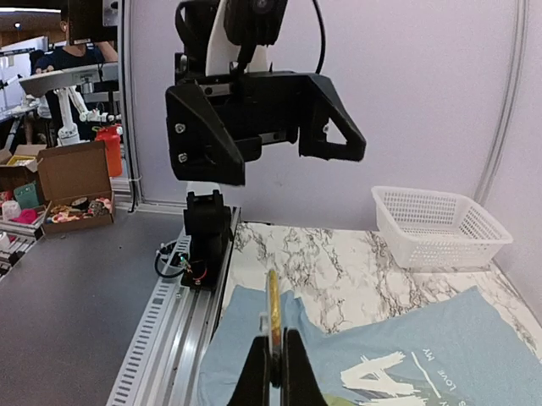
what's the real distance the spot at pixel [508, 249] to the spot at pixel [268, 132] 778 millimeters
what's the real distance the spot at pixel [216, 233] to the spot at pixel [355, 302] 298 millimeters
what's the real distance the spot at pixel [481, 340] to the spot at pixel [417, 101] 576 millimeters
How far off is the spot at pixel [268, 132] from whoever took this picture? 238 millimeters
